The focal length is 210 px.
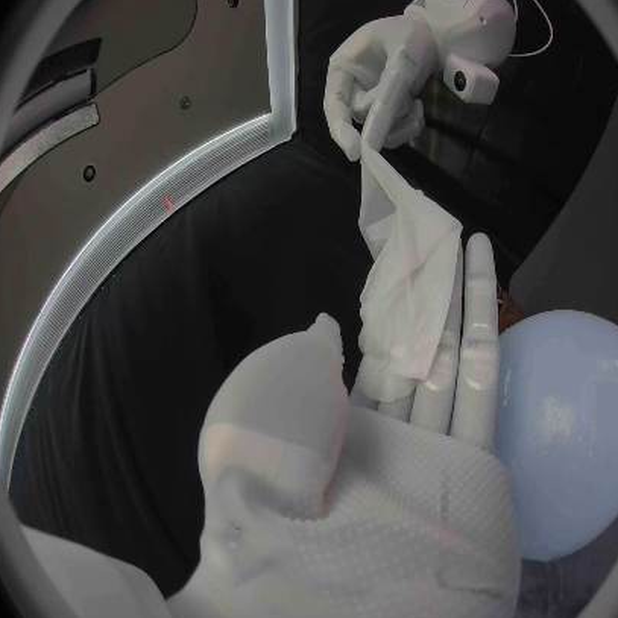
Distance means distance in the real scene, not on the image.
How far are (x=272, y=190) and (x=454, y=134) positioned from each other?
104.1cm

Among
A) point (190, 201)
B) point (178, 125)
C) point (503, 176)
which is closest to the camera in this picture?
point (503, 176)

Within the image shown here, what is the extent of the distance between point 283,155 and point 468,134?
45.55 inches

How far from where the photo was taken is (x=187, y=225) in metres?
1.08

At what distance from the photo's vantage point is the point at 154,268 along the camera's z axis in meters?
0.98

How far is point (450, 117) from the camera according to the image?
69.7cm

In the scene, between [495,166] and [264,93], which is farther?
[264,93]

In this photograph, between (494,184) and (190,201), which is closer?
(494,184)

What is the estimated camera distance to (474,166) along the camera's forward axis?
0.72 meters

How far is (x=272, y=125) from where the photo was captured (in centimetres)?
123.8

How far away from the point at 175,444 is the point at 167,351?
0.32 m

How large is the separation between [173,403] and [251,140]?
132.9 cm

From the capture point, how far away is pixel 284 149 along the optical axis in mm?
1339

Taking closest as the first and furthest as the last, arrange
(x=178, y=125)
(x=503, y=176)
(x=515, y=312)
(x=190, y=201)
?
(x=515, y=312)
(x=503, y=176)
(x=178, y=125)
(x=190, y=201)

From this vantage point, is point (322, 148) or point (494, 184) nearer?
point (494, 184)

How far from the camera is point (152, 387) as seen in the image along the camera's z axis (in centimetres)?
72.9

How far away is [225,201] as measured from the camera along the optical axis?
1141mm

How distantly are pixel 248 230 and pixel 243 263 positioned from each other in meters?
0.18

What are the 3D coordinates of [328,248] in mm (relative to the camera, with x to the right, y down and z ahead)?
(91, -230, 951)

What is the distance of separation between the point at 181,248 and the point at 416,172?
1.39 metres

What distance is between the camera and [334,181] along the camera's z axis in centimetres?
115.5

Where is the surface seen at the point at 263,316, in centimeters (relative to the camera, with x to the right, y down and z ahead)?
(-18.6, 2.4, 83.1)

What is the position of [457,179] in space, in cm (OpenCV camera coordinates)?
(77.8, -56.4, 83.0)
